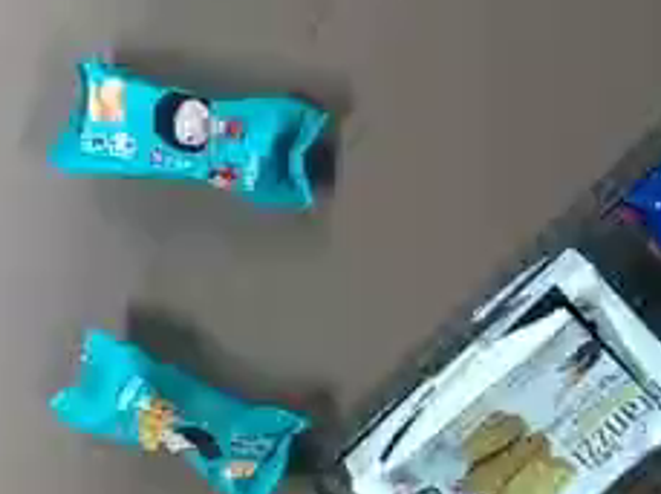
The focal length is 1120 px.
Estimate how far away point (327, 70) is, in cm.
56.0
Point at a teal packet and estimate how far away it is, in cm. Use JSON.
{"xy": [137, 403], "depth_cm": 55.2}
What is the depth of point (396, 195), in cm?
57.2
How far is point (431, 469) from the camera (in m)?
0.536
